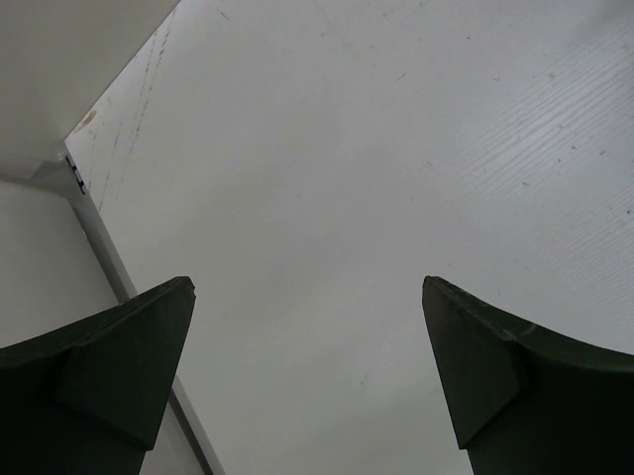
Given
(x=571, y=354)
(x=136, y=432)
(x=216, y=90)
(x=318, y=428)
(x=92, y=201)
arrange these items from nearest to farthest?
(x=571, y=354)
(x=136, y=432)
(x=318, y=428)
(x=216, y=90)
(x=92, y=201)

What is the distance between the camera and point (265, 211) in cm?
41.3

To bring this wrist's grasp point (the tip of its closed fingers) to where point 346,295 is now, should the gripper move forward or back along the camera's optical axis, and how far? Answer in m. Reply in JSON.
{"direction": "forward", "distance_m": 0.225}

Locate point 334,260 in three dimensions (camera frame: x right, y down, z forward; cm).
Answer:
(1.4, 1.7, 38.1)

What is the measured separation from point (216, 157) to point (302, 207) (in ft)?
0.413

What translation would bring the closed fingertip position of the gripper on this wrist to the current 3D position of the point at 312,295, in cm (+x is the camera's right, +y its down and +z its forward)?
(-0.1, 3.6, 23.9)

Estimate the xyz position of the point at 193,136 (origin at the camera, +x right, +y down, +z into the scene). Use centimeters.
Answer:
(-14.9, -12.6, 45.5)

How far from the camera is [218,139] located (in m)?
0.441

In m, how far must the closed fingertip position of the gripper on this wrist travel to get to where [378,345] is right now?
0.234

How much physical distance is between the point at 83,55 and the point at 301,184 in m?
0.318

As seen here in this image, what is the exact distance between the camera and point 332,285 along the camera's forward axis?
15.00 inches

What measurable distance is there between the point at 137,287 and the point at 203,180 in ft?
0.539

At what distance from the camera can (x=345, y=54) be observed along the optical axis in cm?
38.2

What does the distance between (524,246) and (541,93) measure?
0.126 m

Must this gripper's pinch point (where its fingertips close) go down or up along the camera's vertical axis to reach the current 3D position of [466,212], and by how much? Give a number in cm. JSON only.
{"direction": "up", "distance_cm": 4.3}

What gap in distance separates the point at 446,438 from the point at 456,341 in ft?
0.891

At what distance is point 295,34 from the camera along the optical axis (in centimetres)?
40.5

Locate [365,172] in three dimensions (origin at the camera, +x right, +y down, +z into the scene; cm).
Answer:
(4.3, -6.7, 37.1)

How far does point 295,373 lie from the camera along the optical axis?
15.48 inches

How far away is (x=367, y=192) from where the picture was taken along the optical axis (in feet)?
1.213

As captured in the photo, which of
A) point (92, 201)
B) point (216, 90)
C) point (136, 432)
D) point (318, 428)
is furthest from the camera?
point (92, 201)

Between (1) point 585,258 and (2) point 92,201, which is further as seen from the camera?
(2) point 92,201

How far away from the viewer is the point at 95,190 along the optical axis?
1.710 ft

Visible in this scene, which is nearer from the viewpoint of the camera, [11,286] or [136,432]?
[136,432]

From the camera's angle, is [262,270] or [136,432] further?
[262,270]

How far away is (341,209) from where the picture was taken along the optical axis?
1.245ft

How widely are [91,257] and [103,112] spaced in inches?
8.58
